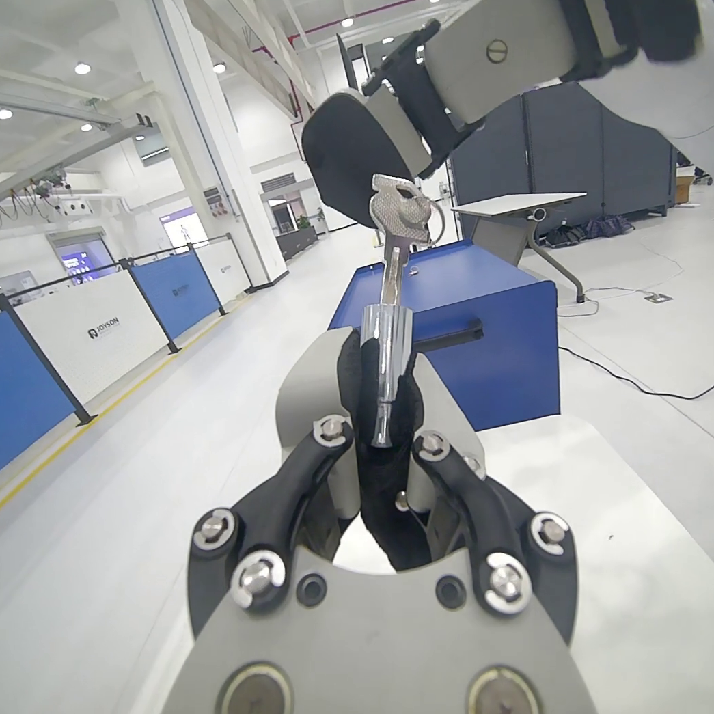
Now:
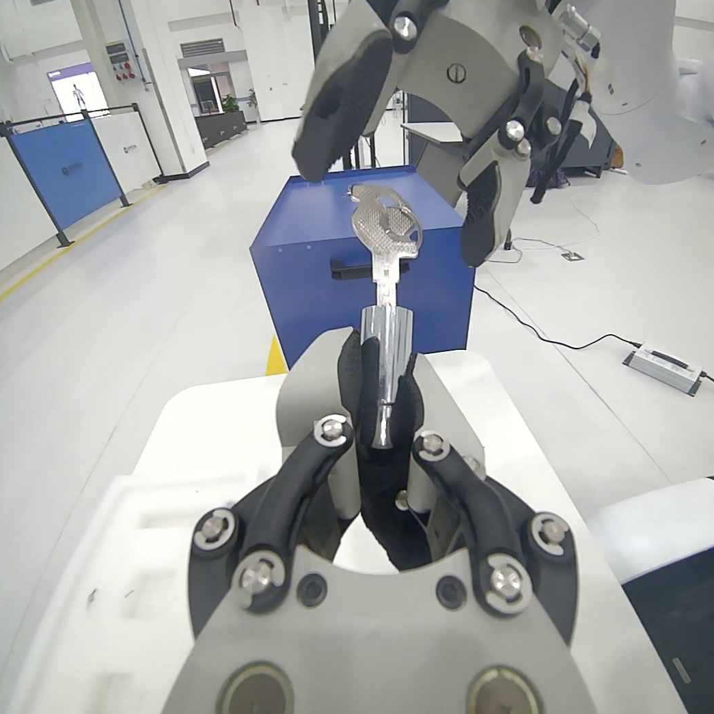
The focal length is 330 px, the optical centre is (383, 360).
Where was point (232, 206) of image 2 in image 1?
[309, 303]
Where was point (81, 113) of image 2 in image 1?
[187, 246]
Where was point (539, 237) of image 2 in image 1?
[614, 284]
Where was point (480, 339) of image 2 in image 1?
[574, 400]
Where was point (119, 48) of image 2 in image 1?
[214, 192]
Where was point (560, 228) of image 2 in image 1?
[635, 272]
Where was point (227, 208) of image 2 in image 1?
[305, 306]
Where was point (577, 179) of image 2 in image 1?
[641, 222]
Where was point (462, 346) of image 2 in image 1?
[556, 410]
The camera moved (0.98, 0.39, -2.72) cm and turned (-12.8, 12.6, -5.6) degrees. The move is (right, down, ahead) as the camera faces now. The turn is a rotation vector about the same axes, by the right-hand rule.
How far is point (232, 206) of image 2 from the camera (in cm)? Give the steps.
Same point in image 1: (309, 303)
Lens distortion: small
Without the rotation = (309, 303) rotated by (12.8, -12.6, 5.6) degrees = (229, 202)
Parallax in y = 202 − 206 = -4 px, too small to triangulate
Depth ≈ 382.5 cm
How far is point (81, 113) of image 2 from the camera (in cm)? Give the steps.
Same point in image 1: (187, 246)
Lens distortion: too large to triangulate
Depth ≈ 359.6 cm
